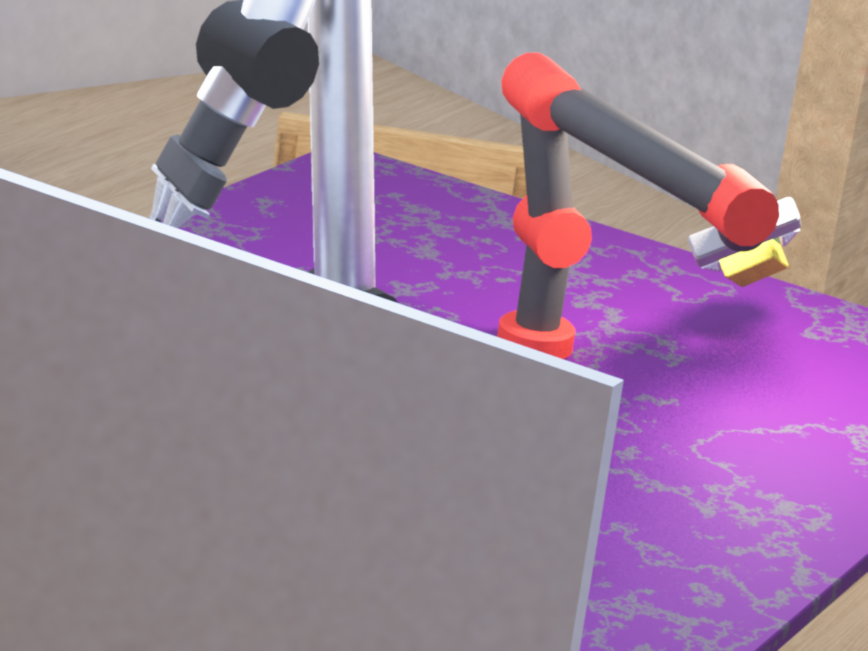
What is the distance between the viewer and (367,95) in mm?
3315

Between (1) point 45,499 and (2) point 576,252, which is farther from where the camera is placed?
(2) point 576,252

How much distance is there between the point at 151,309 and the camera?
108.08 inches

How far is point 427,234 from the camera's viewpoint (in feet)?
13.524

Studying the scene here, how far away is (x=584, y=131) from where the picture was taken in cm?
359.5

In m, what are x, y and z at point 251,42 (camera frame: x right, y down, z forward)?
(-0.192, -0.298, 3.141)

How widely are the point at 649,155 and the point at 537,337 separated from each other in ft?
1.004

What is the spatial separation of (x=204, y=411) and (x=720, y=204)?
96.9cm

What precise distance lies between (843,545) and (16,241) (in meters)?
1.072

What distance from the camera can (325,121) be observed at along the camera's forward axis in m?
3.318

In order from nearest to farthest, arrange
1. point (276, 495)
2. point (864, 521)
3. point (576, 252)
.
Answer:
point (276, 495) < point (864, 521) < point (576, 252)

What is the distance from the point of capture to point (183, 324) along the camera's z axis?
2731mm

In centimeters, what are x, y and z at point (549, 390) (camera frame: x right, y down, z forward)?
(9.9, 5.5, 254.8)

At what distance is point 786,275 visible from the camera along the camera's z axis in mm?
5317

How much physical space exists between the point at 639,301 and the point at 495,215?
0.328 meters

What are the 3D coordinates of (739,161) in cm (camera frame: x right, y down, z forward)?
(72.1, -38.7, 704.1)

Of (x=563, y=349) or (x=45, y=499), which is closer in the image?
(x=45, y=499)

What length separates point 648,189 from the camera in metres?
7.266

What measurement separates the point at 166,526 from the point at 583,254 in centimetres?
104.2

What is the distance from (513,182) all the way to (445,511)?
216.2cm

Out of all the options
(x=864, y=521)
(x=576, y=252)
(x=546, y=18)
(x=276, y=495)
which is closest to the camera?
(x=276, y=495)

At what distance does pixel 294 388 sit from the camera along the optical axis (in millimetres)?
2686

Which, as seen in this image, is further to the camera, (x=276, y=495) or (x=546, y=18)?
(x=546, y=18)
